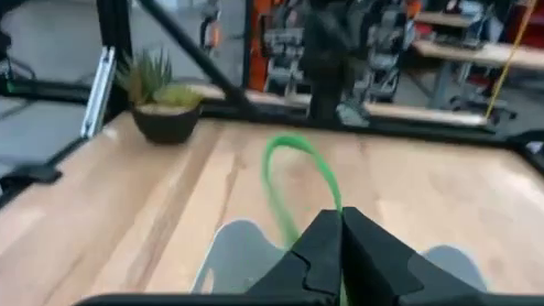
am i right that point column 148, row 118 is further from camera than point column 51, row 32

nope

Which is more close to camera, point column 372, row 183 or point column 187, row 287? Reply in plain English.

That's point column 187, row 287.

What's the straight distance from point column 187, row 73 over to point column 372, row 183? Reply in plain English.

Looks like 36.4 centimetres.

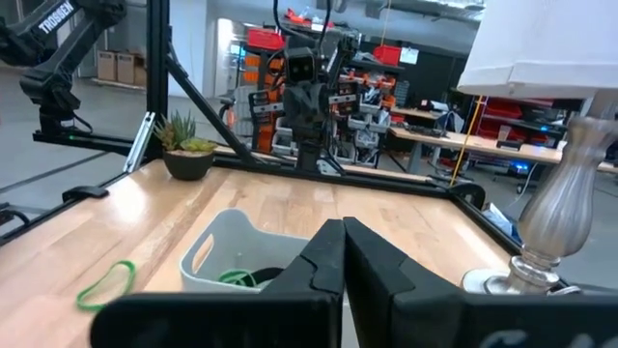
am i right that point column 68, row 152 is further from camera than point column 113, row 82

nope

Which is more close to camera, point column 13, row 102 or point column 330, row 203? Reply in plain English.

That's point column 330, row 203.

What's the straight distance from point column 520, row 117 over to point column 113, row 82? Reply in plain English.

Looks like 598.6 centimetres.

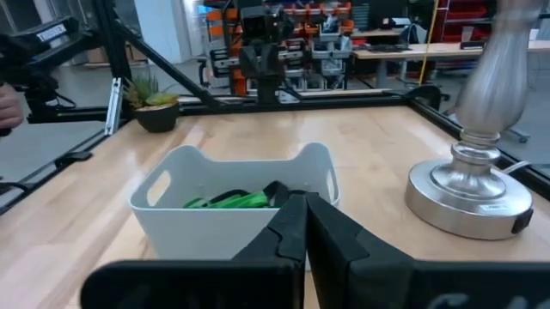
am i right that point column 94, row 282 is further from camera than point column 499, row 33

nope

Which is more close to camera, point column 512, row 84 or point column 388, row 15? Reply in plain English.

That's point column 512, row 84.

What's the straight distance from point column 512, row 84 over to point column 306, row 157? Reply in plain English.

Looks like 21.8 centimetres.

